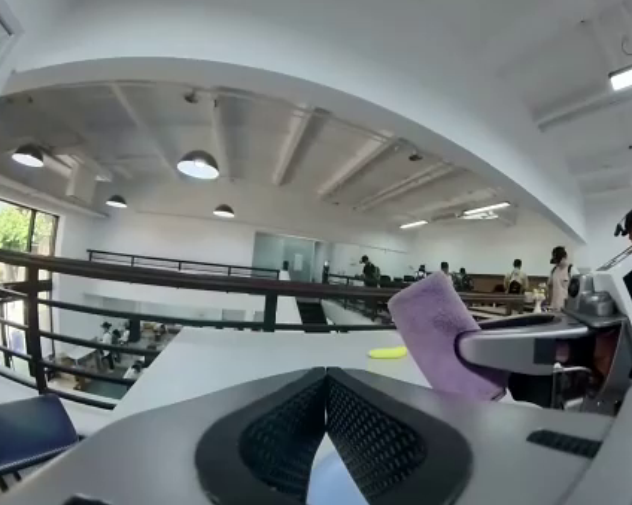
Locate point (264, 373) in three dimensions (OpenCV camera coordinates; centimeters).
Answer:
(-15.1, 35.1, 60.1)

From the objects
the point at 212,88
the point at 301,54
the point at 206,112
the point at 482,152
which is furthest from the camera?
the point at 206,112

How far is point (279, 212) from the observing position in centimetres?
637.8

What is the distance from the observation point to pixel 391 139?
3690 mm

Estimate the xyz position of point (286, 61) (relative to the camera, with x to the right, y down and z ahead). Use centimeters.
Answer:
(-18.9, -120.9, 118.3)

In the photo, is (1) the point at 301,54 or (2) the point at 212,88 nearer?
(1) the point at 301,54

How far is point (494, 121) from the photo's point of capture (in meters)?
1.86

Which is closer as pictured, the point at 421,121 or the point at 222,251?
the point at 421,121

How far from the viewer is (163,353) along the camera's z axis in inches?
23.43

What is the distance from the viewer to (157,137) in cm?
396.4

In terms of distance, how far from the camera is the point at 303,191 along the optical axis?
6.51 metres

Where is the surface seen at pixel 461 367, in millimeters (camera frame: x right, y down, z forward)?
(121, 96, 156)

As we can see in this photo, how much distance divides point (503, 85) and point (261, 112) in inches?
148.40

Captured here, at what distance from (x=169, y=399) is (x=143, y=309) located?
6683 mm

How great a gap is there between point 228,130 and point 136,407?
4.97 metres

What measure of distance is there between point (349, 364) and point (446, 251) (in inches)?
239.66

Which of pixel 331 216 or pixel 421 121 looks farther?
pixel 331 216

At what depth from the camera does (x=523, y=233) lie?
4.20 meters

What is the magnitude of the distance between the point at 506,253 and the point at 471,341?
6.21 meters

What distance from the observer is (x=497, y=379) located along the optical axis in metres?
0.14

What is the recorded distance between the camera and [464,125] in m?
1.67

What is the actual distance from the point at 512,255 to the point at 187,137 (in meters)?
7.83

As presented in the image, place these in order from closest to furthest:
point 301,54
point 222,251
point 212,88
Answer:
point 301,54 → point 212,88 → point 222,251
